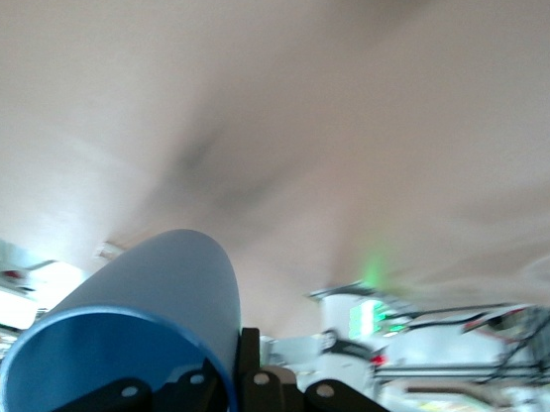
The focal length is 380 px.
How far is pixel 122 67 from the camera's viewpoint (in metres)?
0.472

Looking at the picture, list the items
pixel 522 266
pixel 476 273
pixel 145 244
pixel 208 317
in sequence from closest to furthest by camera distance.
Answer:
1. pixel 208 317
2. pixel 145 244
3. pixel 522 266
4. pixel 476 273

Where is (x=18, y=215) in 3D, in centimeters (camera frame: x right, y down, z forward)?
(-66.9, 2.5, 97.4)

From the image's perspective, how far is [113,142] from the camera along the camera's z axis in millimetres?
611

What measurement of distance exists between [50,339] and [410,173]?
48.2cm

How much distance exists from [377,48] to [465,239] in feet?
1.305

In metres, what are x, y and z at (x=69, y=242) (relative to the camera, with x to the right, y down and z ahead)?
(-0.580, 0.102, 1.062)

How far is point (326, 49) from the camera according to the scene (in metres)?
0.393

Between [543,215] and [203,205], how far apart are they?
0.545 meters

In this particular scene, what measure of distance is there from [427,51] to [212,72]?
0.766 feet

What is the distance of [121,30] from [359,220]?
1.478 feet

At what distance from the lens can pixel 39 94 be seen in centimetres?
54.8

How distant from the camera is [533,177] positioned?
1.604 feet

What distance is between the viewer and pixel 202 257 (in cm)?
17.8

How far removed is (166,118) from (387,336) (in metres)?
0.723

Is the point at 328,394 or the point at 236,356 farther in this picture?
the point at 236,356

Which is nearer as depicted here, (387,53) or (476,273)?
(387,53)

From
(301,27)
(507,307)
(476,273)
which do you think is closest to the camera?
(301,27)

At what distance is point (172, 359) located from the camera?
195 mm

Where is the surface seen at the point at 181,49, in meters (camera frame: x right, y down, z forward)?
(-0.105, -0.177, 0.429)

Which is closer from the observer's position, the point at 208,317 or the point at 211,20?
the point at 208,317

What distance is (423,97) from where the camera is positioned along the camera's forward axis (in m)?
0.420

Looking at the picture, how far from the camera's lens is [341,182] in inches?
22.76
